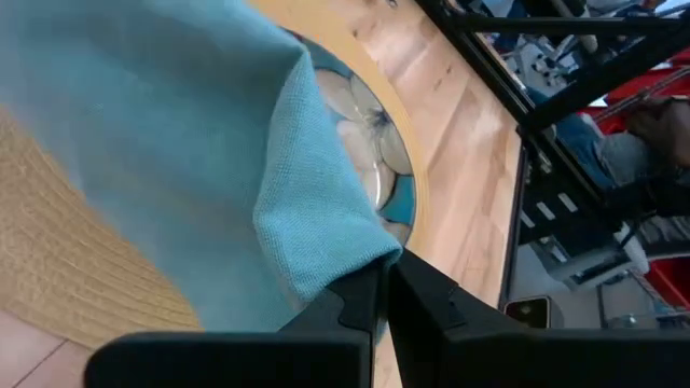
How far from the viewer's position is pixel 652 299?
76.15 inches

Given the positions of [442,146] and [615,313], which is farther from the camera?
[615,313]

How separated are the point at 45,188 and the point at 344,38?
1.044ft

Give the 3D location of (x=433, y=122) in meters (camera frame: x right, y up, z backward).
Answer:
(0.109, 0.095, -0.440)

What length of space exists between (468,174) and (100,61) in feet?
1.281

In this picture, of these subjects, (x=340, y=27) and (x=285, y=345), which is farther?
(x=340, y=27)

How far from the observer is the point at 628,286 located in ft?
7.439

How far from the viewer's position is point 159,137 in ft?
0.487

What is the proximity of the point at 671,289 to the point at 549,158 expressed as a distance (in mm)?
1828

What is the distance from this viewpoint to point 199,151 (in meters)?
0.145

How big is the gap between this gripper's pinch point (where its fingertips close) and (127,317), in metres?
0.132

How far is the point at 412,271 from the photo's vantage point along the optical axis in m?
0.082

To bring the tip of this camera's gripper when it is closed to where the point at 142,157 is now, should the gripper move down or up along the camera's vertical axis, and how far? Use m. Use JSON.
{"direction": "up", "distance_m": 0.036}

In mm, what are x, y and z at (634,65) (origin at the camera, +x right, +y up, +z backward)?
(425, 196, -512)

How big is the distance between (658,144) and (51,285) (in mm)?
1516

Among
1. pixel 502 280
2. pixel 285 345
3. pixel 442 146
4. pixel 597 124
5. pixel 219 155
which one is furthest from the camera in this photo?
pixel 597 124

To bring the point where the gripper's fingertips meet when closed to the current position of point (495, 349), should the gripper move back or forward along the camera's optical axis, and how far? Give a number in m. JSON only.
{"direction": "back", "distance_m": 0.069}

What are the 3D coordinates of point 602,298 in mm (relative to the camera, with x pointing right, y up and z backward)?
(1737, -688, -2356)

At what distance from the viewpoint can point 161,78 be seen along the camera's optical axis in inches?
5.68

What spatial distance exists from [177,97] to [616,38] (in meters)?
0.630

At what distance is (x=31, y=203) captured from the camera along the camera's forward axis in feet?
0.524

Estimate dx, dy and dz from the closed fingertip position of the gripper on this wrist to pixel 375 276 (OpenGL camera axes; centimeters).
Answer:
(-0.4, 0.1, 3.1)

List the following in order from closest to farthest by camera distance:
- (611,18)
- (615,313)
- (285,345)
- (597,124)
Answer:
(285,345)
(611,18)
(597,124)
(615,313)

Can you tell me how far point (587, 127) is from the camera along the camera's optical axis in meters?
1.238

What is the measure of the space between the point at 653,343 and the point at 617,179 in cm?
139.1

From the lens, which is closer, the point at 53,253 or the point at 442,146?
the point at 53,253

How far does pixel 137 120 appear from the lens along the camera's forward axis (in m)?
0.150
